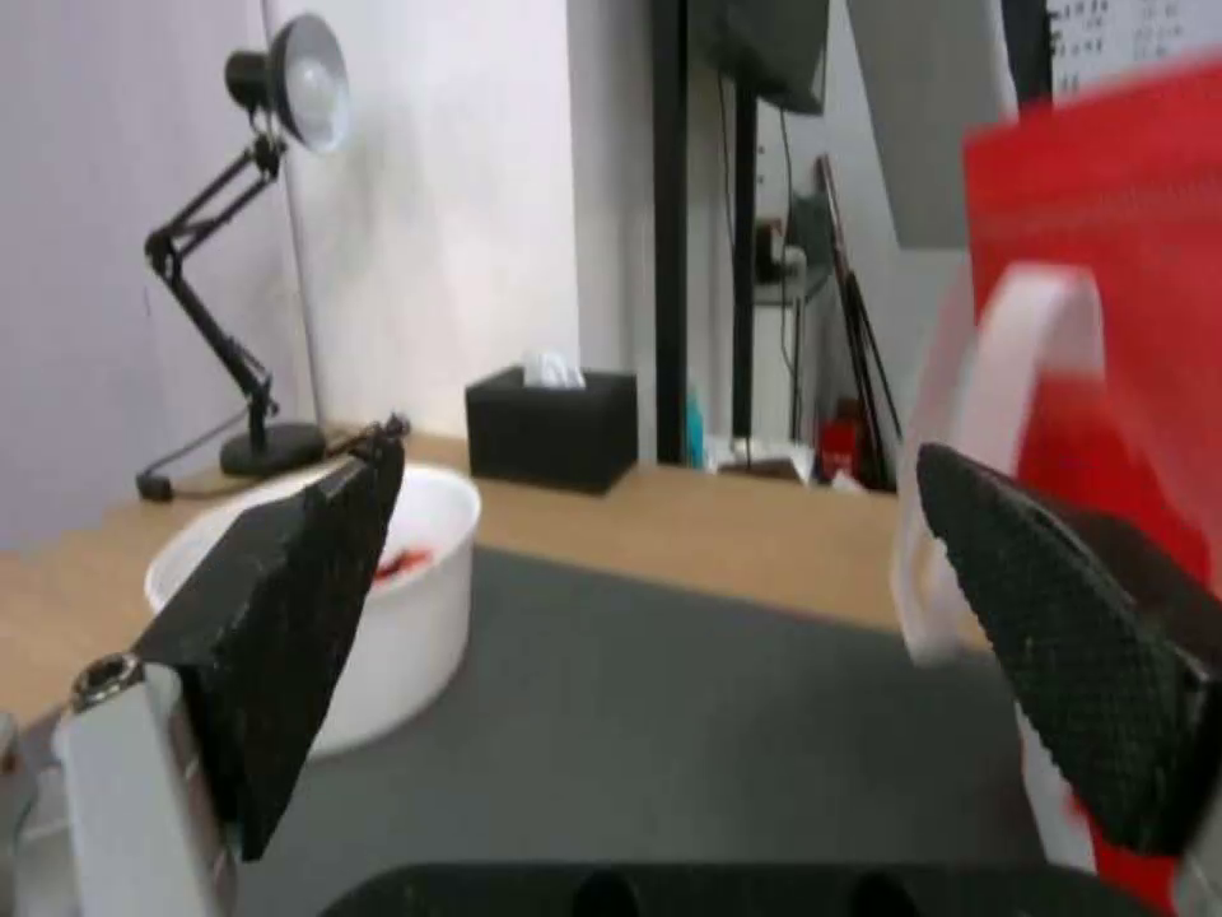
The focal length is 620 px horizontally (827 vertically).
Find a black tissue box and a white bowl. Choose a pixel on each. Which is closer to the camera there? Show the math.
Black tissue box: pixel (554, 437), depth ≈ 78.5 cm
White bowl: pixel (409, 645), depth ≈ 42.1 cm
Compare the depths: 42.1 < 78.5
Answer: white bowl
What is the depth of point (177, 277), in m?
0.90
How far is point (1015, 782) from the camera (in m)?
0.38
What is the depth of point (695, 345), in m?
1.35
